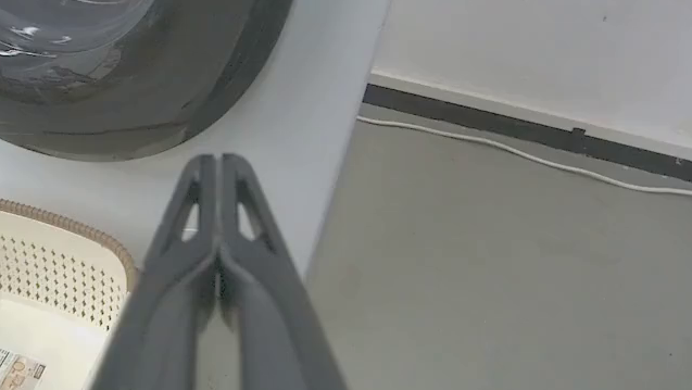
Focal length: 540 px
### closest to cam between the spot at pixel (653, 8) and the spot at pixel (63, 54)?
The spot at pixel (63, 54)

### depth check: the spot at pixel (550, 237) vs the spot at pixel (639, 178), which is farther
The spot at pixel (639, 178)

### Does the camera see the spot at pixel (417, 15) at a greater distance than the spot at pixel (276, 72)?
Yes

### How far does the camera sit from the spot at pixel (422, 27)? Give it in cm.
95.0 centimetres

